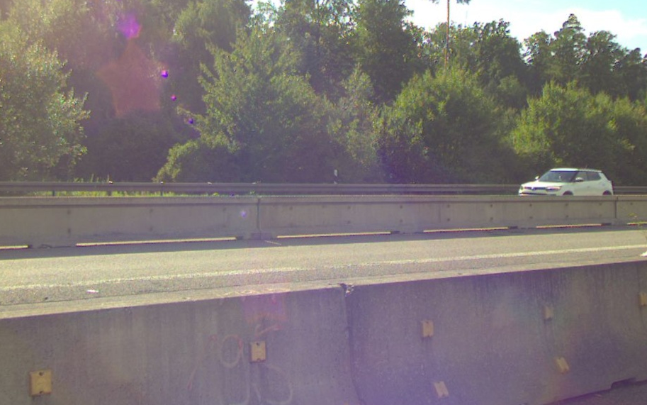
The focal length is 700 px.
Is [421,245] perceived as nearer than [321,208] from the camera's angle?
Yes

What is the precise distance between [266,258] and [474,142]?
3086 cm

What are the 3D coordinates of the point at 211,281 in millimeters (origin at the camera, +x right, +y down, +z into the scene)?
(-1233, 832, 7598)

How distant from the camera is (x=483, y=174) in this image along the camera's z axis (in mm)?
38991

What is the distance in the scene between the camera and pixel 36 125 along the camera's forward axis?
76.8ft

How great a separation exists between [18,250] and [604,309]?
7.78 m

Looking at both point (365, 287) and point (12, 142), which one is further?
point (12, 142)

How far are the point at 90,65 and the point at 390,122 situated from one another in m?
19.9

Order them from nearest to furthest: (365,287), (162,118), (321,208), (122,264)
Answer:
1. (365,287)
2. (122,264)
3. (321,208)
4. (162,118)

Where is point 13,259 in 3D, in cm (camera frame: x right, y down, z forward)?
(-408, 74, 875)

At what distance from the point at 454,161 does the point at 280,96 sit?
12.6 m

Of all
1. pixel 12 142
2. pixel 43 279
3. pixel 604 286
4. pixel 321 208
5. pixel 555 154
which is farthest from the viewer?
pixel 555 154

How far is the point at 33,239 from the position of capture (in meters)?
10.6

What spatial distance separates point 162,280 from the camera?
7.70 metres

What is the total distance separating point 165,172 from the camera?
29.6 meters

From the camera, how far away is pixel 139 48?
4999 centimetres

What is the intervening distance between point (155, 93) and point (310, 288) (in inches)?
1705

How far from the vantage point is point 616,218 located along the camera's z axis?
20778 millimetres

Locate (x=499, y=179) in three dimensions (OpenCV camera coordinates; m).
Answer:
(8.55, -1.16, 36.32)

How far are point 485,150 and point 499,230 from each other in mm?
25788

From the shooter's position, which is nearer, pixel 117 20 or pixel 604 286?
pixel 604 286

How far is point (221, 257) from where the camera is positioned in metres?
9.74

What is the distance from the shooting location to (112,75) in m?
46.3
